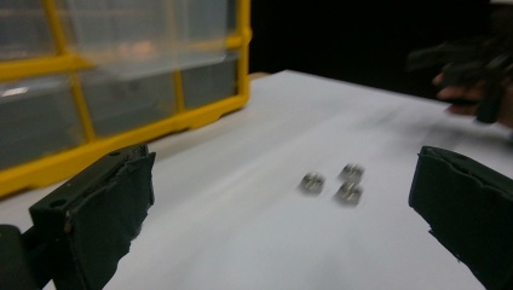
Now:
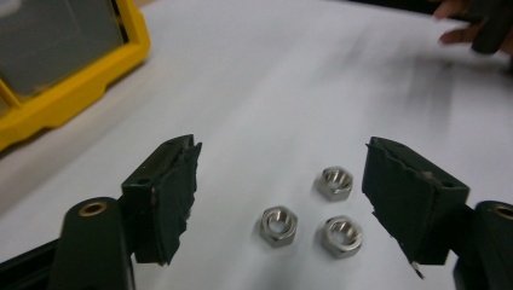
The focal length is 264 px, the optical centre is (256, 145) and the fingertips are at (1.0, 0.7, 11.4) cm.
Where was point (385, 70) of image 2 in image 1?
[406, 130]
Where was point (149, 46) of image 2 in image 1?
[248, 99]
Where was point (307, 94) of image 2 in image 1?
[347, 135]
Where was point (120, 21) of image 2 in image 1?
[236, 84]
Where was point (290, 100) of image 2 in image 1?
[334, 137]
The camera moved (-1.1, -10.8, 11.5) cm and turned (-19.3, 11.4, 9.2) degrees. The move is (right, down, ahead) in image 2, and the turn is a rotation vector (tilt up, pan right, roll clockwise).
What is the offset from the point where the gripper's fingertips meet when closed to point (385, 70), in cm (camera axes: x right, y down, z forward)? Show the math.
In image 1: (406, 130)
Lens distortion: small
Without the rotation = (406, 130) rotated by (19.3, -11.4, -9.2) degrees = (341, 21)
Parallax in y = 21 − 70 = -49 px
Pixels from centre = 21 − 145 = -124 px
Depth = (focal length × move down − pixels from centre × move ahead) ÷ parallax = (264 × (-10.8) − (-124) × 11.5) ÷ (-49) = (-2851.2 − (-1426)) ÷ (-49) = -1425.2 ÷ (-49) = 29.1 cm
Right of the camera = (x − centre x) × depth ÷ focal length = (385 − 256) × 29.1 ÷ 264 = 14.2 cm
Down from the camera = (y − centre y) × depth ÷ focal length = (70 − 145) × 29.1 ÷ 264 = -8.3 cm
From the fingertips = (right, down, depth) − fingertips = (14.2, -8.3, 29.1) − (1.0, 0.7, 11.4) = (13.2, -9.0, 17.7) cm
Between the fingers? no
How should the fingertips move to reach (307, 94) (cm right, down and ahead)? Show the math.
In image 1: (347, 135)
Lens distortion: small
Without the rotation = (347, 135) rotated by (19.3, -11.4, -9.2) degrees = (286, 33)
Parallax in y = 33 − 94 = -61 px
Pixels from centre = 33 − 145 = -112 px
Depth = (focal length × move down − pixels from centre × move ahead) ÷ parallax = (264 × (-10.8) − (-112) × 11.5) ÷ (-61) = (-2851.2 − (-1288)) ÷ (-61) = -1563.2 ÷ (-61) = 25.6 cm
Right of the camera = (x − centre x) × depth ÷ focal length = (307 − 256) × 25.6 ÷ 264 = 4.9 cm
Down from the camera = (y − centre y) × depth ÷ focal length = (94 − 145) × 25.6 ÷ 264 = -4.9 cm
From the fingertips = (right, down, depth) − fingertips = (4.9, -4.9, 25.6) − (1.0, 0.7, 11.4) = (3.9, -5.6, 14.2) cm
Between the fingers? no
